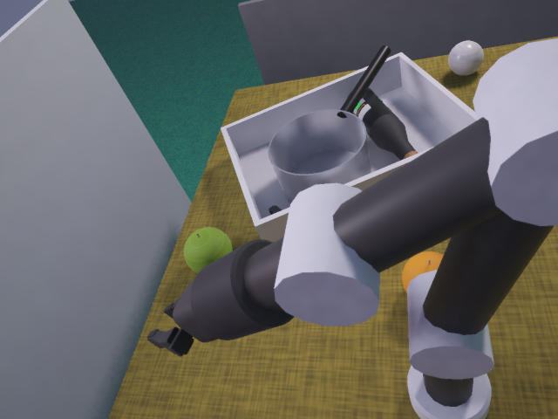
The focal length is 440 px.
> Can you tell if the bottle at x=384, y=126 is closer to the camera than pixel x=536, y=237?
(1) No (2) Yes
1
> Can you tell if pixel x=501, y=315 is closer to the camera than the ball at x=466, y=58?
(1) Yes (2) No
1
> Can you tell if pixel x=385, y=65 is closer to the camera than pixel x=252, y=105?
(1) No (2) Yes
2
